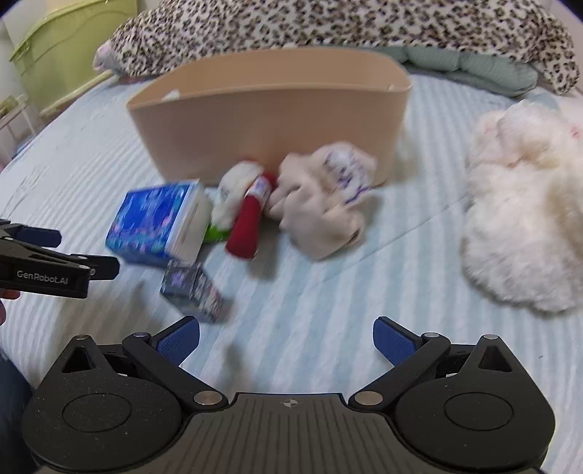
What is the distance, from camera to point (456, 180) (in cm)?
26.7

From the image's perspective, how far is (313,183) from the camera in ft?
0.596

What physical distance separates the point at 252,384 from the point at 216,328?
0.166 ft

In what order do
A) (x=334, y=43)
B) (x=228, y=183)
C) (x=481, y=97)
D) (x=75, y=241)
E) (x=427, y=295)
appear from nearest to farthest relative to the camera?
(x=427, y=295), (x=228, y=183), (x=75, y=241), (x=481, y=97), (x=334, y=43)

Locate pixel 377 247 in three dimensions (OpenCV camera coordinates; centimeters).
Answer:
(7.4, -0.8, 22.4)

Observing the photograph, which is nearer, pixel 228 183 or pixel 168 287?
pixel 168 287

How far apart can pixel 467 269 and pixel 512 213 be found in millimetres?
59

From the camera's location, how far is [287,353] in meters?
0.179

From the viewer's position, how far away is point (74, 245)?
0.263 meters

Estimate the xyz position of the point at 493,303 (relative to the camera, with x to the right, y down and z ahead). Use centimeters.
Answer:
(16.9, 3.9, 17.8)

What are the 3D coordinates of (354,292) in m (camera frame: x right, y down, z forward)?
(0.049, 0.027, 0.201)

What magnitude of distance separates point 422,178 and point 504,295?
0.531 feet

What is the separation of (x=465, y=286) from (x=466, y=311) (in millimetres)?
23

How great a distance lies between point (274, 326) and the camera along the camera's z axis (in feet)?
0.626

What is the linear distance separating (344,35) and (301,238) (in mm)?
593

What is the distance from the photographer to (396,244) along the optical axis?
0.224 m

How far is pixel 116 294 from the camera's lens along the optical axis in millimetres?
217

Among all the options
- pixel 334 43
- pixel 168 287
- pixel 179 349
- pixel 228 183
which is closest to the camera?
pixel 179 349

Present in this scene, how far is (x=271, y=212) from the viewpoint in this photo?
21.1 centimetres

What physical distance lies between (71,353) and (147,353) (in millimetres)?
29

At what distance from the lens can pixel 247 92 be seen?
0.189 metres

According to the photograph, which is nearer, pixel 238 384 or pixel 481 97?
pixel 238 384

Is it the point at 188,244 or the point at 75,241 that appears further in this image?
the point at 75,241
